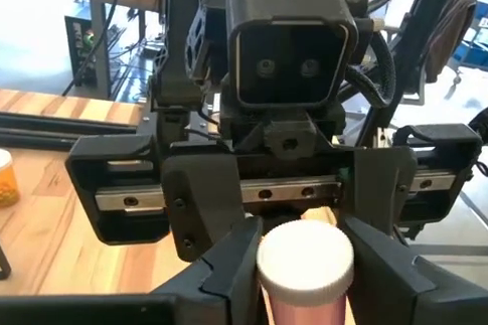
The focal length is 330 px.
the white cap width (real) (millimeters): 24
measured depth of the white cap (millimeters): 82
